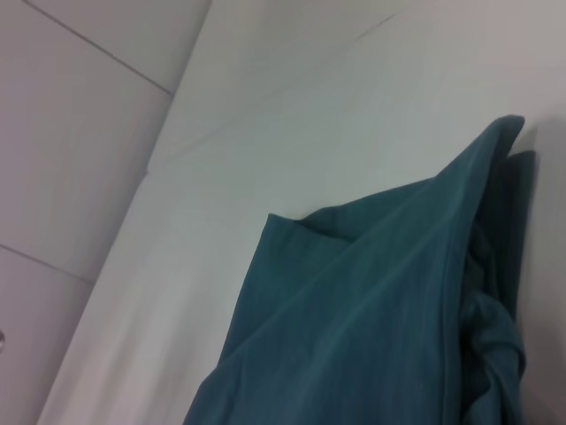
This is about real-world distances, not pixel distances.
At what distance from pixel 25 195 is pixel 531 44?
825 millimetres

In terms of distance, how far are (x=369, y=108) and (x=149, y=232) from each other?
1.486ft

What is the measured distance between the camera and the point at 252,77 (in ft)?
2.436

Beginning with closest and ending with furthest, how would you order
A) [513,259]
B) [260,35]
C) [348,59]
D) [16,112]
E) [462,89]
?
[513,259]
[462,89]
[348,59]
[260,35]
[16,112]

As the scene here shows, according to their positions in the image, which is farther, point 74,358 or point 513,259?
point 74,358

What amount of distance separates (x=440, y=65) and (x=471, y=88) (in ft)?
0.167

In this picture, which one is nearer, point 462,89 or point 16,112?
point 462,89

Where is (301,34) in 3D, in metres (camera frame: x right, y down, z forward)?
(0.016, -0.225, 0.671)

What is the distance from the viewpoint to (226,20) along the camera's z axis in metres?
0.988

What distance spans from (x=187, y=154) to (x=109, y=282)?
23.6 cm

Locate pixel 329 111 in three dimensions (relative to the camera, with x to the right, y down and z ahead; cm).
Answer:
(4.0, -10.1, 52.1)

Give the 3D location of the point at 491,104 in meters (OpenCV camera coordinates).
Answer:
(0.131, -0.071, 0.348)

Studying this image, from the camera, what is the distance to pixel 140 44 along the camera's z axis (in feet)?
3.436

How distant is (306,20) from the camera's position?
0.679m

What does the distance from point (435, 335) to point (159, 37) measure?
0.985 m

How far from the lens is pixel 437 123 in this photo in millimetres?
383

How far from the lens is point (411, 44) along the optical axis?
458 mm

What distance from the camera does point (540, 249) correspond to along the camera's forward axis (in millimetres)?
272

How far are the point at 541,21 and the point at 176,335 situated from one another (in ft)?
1.426

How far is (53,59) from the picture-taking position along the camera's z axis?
3.117ft

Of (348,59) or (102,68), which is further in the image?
(102,68)

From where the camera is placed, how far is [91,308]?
85.8cm

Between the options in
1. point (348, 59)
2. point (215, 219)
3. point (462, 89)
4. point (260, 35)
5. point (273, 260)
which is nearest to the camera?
point (462, 89)
